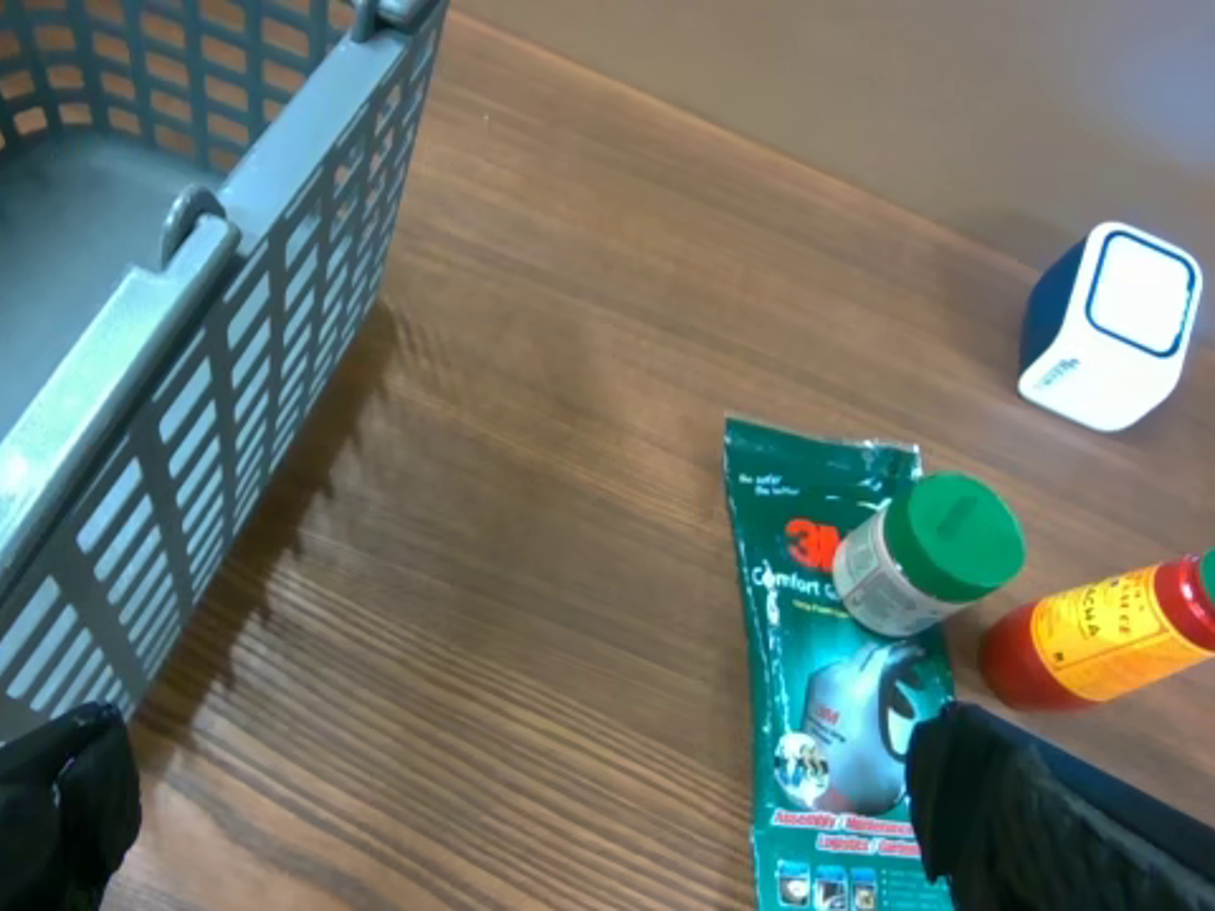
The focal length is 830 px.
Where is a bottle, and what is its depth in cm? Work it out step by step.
Pixel: (1115, 633)
Opposite edges: (1147, 567), (1180, 668)
Apparent size = √((1180 − 1147)² + (668 − 567)²) = 106 px
True size ≈ 5.0 cm
Depth = focal length × true size / apparent size = 830 × 5.0 / 106 = 39.2 cm
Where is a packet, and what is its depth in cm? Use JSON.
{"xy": [849, 684], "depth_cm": 44.9}
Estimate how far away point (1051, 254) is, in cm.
68.3
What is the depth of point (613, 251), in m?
0.59
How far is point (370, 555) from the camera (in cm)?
44.3
